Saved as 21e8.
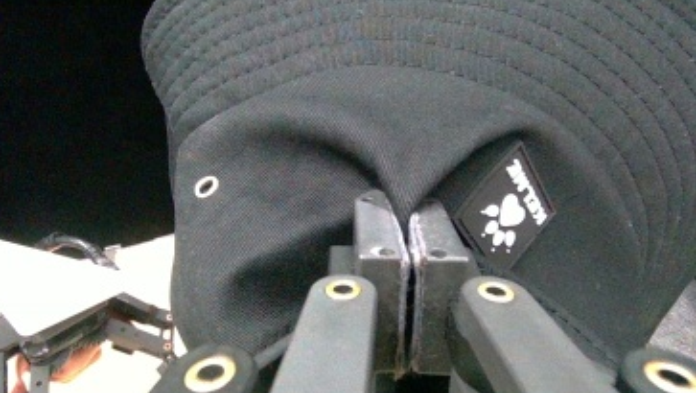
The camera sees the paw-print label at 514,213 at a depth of 110 millimetres.
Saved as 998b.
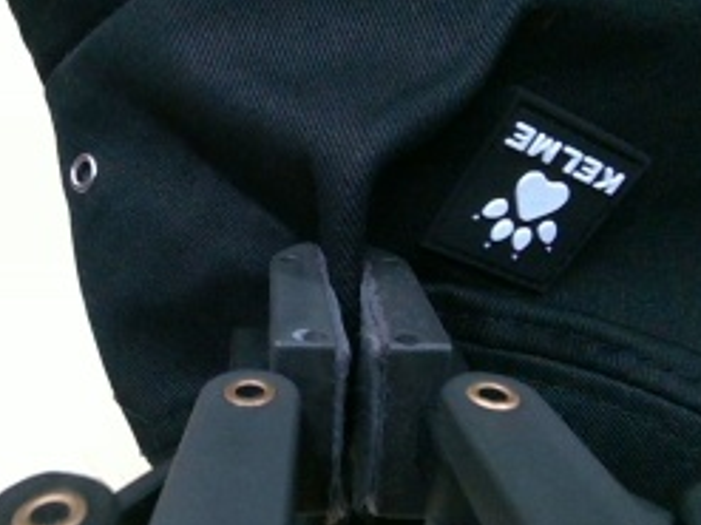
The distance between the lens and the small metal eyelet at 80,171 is 127 millimetres.
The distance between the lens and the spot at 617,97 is 110 millimetres.
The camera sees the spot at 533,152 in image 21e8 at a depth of 113 millimetres.
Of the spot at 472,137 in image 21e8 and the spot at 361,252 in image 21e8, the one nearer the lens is the spot at 361,252 in image 21e8.
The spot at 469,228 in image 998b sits 111 millimetres from the camera.
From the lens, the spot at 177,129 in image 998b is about 116 millimetres away.
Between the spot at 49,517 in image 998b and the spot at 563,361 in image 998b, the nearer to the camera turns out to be the spot at 49,517 in image 998b.
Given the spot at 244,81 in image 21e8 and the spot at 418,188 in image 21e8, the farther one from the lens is the spot at 244,81 in image 21e8.
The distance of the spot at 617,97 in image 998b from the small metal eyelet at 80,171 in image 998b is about 105 millimetres.
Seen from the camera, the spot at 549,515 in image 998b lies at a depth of 56 millimetres.
